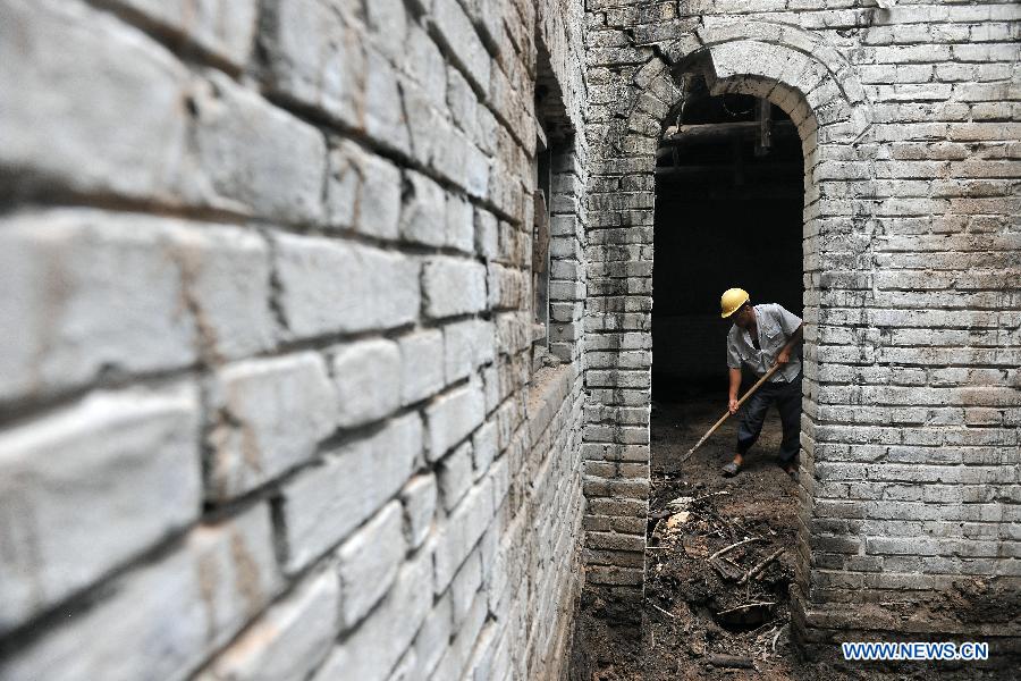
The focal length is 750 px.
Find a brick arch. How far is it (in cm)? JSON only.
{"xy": [631, 212], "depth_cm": 405.1}
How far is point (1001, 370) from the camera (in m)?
3.762
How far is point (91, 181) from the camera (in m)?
1.317
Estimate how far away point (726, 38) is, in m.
3.886
